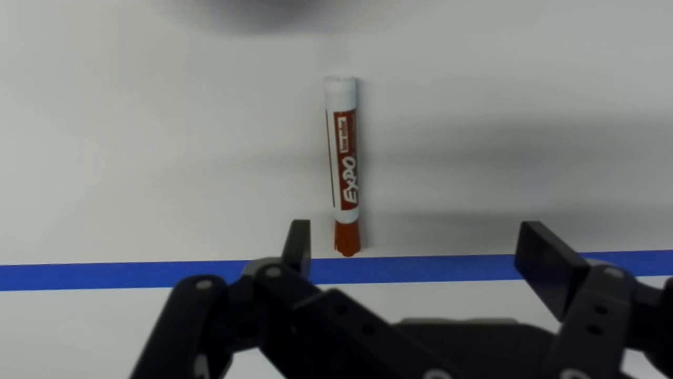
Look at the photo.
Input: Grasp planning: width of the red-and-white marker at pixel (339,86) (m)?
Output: 0.017 metres.
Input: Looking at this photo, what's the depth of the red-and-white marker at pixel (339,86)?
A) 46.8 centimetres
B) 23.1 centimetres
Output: B) 23.1 centimetres
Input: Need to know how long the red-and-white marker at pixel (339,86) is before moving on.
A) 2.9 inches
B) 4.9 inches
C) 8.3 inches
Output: B) 4.9 inches
